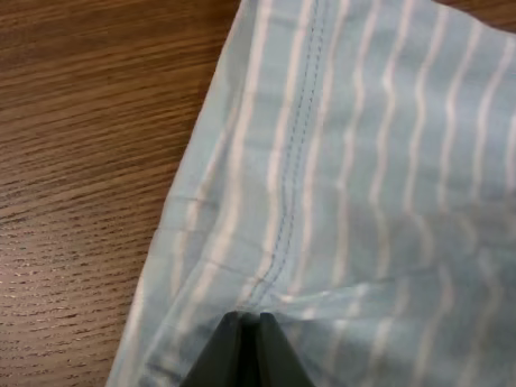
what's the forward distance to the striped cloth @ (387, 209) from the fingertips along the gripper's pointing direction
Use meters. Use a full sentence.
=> The fingertips would come level with the striped cloth after a forward move of 0.024 m.
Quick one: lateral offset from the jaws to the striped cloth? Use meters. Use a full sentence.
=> The lateral offset of the striped cloth from the gripper fingertips is 0.040 m to the right.
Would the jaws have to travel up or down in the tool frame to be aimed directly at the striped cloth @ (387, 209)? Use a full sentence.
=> To aim directly at the striped cloth @ (387, 209), the end effector must shift, in its own frame, up.
